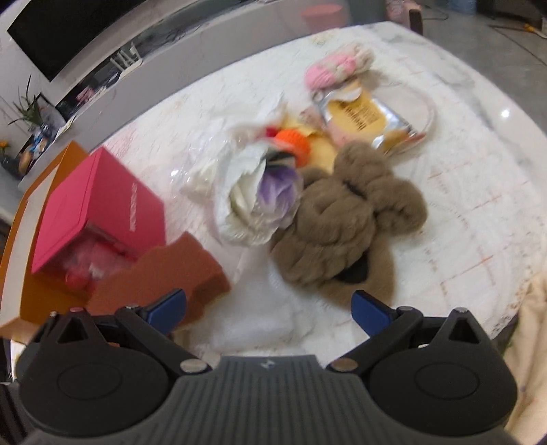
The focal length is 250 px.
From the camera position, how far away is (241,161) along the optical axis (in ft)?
0.53

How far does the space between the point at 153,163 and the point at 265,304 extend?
30.5cm

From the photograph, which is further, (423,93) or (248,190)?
(423,93)

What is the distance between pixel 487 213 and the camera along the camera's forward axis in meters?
0.17

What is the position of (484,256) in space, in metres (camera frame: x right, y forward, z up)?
(0.181, 0.159, -0.022)

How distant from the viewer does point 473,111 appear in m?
0.23

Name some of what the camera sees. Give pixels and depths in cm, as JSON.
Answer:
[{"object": "brown plush toy", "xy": [345, 233], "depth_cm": 16.4}, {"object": "white table", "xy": [479, 170], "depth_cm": 19.0}, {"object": "snack packet", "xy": [362, 116], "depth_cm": 21.9}]

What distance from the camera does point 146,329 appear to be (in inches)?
2.80

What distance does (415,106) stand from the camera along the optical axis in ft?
0.78

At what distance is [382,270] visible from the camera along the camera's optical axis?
17.4cm

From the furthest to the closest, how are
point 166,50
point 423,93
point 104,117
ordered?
point 104,117 > point 166,50 > point 423,93

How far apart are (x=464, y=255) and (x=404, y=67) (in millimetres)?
307

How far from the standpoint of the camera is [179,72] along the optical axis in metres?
1.30

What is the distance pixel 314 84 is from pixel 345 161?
0.16 meters

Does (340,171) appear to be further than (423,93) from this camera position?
No

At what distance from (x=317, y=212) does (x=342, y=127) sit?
11.1 cm

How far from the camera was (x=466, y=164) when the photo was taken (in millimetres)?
199

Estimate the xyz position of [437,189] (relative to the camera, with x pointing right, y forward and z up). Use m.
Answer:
(0.156, 0.201, 0.038)
